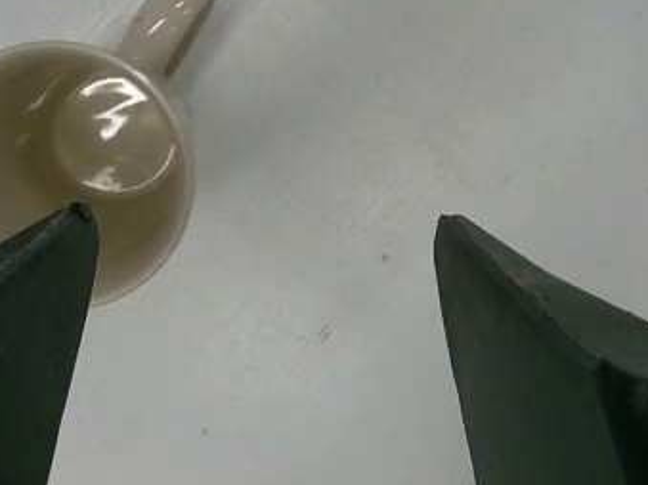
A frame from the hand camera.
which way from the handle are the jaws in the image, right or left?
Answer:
right
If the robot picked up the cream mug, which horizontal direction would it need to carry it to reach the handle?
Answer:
right
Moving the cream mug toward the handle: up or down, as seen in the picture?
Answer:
up
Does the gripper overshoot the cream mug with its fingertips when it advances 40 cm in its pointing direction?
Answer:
yes
